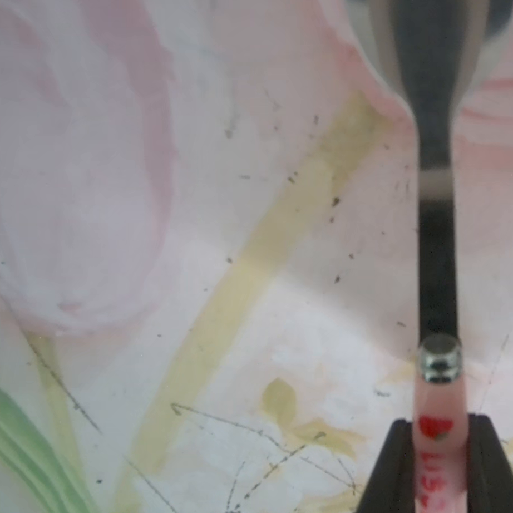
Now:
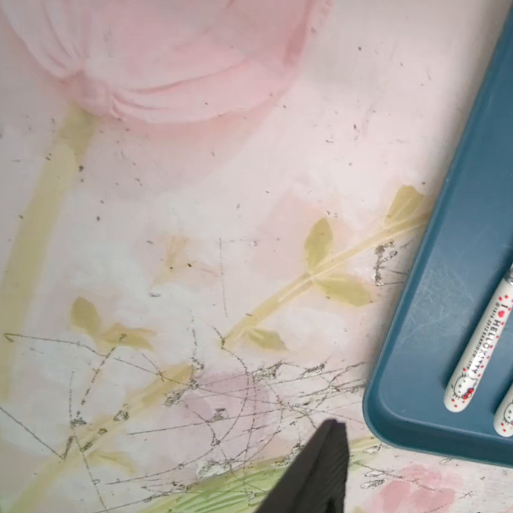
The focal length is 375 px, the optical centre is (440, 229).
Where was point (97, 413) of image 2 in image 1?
[260, 511]
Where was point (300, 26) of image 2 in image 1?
out of view
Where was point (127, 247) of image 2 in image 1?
[366, 326]
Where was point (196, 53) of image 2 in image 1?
out of view
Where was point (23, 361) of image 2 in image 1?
[186, 439]
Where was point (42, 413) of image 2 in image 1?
[195, 497]
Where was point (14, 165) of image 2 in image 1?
[239, 183]
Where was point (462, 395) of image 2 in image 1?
out of view
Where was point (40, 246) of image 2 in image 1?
[245, 304]
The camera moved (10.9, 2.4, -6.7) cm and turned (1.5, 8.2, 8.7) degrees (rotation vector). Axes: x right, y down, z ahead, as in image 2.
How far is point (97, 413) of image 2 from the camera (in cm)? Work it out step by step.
Match in image 1: (260, 511)
Lens distortion: small, but non-square pixels can throw off triangulation
Estimated depth ≈ 19.7 cm
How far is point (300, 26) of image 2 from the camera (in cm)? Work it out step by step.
Match in image 1: out of view, so can't triangulate
Estimated depth ≈ 14.6 cm
